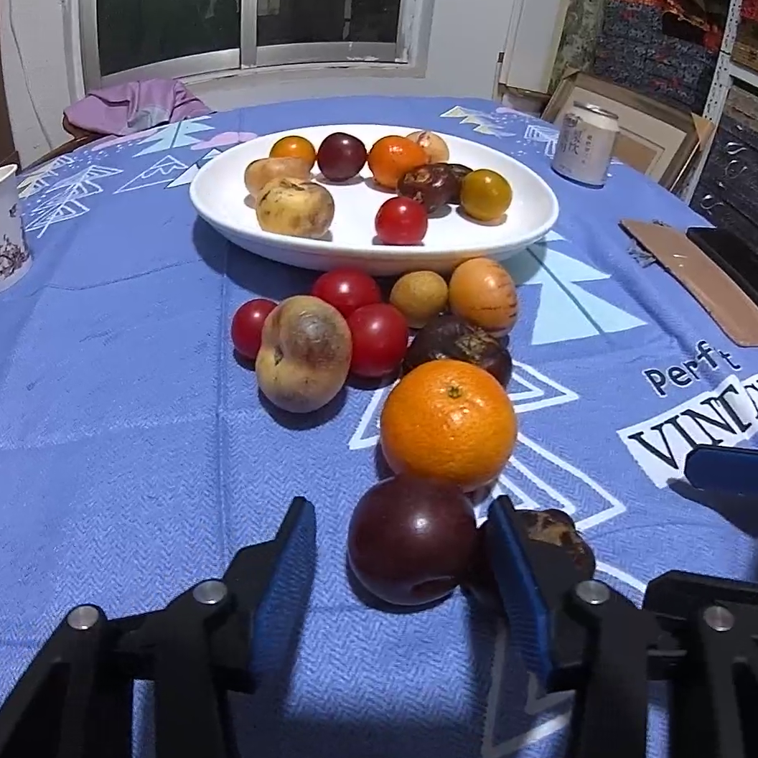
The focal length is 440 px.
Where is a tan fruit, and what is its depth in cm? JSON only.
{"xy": [304, 356], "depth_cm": 15.4}
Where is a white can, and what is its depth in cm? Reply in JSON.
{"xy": [587, 132], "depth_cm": 37.2}
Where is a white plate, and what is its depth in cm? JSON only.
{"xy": [225, 181], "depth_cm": 28.2}
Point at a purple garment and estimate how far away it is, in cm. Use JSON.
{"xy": [128, 106], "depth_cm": 76.7}
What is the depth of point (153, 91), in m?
0.77
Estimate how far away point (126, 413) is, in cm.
16.7
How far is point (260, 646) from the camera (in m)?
0.07
